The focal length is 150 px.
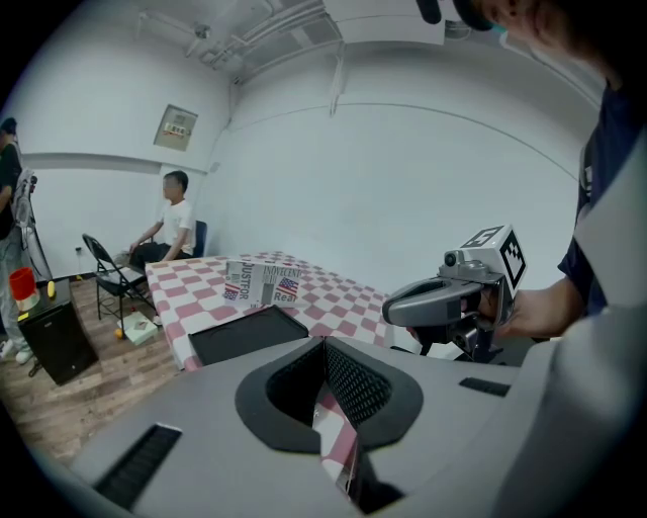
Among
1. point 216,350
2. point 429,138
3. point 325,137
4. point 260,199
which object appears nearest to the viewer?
point 216,350

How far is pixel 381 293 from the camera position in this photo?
967 millimetres

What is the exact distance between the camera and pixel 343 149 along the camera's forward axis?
101.7 cm

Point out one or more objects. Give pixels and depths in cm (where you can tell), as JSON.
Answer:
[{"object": "person", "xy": [171, 219]}, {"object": "box", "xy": [249, 333], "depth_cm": 31.2}]

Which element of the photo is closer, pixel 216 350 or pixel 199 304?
pixel 216 350

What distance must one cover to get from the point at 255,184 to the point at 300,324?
1.58 meters

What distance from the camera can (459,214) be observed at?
2.434ft

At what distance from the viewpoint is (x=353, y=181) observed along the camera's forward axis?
1.02 m

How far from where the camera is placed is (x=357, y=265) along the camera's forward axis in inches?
42.40

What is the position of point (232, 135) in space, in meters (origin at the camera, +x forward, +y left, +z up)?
(1.615, 1.296, 1.785)

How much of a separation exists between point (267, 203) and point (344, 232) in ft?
2.71

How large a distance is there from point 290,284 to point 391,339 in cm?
87.4

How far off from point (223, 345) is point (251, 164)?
1.84 m

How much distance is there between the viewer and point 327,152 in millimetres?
1077

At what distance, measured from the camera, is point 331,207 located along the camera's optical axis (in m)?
1.11

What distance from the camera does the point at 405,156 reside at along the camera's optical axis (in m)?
0.84

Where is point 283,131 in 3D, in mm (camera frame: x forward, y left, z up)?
(1238, 398, 1301)

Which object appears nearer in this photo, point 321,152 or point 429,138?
point 429,138
